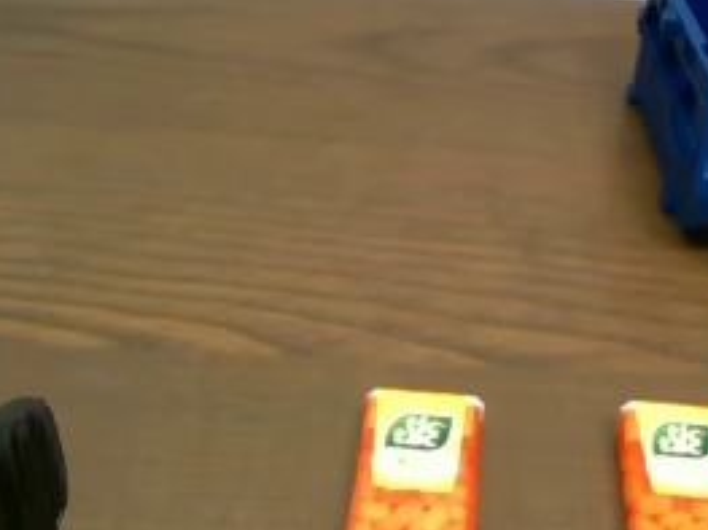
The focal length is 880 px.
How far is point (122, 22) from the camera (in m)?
0.528
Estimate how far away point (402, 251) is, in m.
0.371
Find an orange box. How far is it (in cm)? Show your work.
Position in the image: (415, 482)
Edge pixels: (353, 490), (474, 500)
Apparent size = √((474 - 353)² + (500 - 490)²) = 121 px
Real size ≈ 3.6 cm
Depth = focal length · real size / apparent size = 880 · 3.6 / 121 = 26.2 cm
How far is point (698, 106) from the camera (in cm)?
36.9
